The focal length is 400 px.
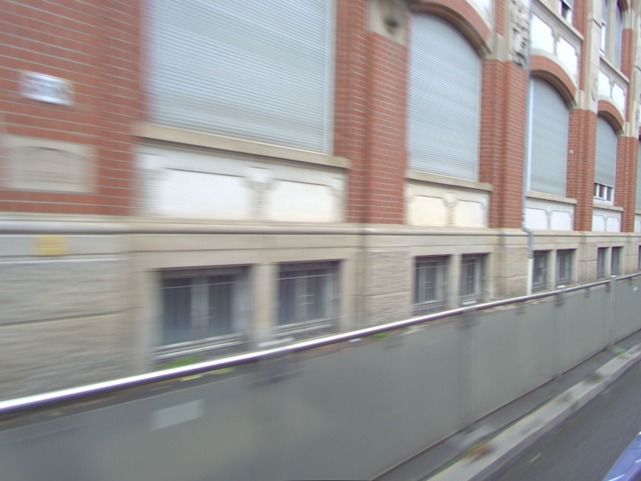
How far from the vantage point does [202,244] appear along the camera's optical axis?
3.91 m

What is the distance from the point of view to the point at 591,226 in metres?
10.6

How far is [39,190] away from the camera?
308 cm

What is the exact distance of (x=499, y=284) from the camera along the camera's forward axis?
7.57 metres

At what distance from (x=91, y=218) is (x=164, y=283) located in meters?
0.90

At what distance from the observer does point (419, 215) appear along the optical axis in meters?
6.28

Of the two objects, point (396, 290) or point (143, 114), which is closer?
point (143, 114)

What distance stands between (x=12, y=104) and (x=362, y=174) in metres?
3.70

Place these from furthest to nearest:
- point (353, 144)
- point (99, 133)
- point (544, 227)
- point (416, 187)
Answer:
point (544, 227) > point (416, 187) > point (353, 144) > point (99, 133)

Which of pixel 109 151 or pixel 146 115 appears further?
pixel 146 115

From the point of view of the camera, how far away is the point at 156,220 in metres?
3.68

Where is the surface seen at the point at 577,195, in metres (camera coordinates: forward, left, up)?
(10.42, -6.87, 1.16)

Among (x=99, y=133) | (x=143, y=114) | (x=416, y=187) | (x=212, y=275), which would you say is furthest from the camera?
(x=416, y=187)

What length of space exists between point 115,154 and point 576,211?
11.1 metres

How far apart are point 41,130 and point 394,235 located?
4.02 meters

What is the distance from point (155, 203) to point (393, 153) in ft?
10.5

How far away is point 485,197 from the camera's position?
756 centimetres

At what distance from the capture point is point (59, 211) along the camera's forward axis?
3.15 meters

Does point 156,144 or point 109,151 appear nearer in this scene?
point 109,151

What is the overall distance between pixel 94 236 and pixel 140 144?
35.4 inches

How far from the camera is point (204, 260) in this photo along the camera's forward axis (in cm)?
393

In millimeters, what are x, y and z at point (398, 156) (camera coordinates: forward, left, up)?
(5594, -1108, 1137)

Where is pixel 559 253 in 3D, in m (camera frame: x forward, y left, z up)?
(9.46, -5.79, -0.30)
